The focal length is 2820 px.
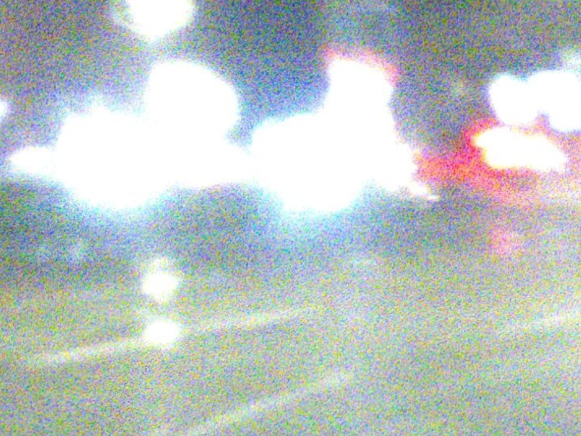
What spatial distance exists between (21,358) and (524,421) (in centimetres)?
406

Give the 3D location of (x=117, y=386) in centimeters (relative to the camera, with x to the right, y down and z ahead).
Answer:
(-94, 91, 1538)

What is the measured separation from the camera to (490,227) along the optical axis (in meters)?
45.4

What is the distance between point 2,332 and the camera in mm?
18793

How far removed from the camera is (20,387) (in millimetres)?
15582

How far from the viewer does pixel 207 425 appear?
43.9 ft

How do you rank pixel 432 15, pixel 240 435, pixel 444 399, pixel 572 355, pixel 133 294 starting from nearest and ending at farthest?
pixel 240 435
pixel 444 399
pixel 572 355
pixel 133 294
pixel 432 15

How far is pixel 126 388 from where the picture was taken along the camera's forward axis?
15210mm

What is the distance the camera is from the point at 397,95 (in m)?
45.5

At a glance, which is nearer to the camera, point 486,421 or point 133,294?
point 486,421

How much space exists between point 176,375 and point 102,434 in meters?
3.00

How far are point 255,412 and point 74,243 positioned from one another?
14.4 metres

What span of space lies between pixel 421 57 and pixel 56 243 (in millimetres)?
17966

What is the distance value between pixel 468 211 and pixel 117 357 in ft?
94.3

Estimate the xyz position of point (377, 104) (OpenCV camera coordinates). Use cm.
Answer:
(141, -182, 4551)

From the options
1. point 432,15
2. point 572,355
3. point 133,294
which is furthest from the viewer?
point 432,15

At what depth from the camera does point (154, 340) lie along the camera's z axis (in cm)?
1844

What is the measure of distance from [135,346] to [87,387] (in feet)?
6.91

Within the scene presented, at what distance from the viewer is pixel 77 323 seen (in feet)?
63.8

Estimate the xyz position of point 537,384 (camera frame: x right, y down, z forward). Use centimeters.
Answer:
(136, 91, 1548)

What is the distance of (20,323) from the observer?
1961 cm

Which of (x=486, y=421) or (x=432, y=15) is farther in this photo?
(x=432, y=15)

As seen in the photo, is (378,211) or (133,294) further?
(378,211)
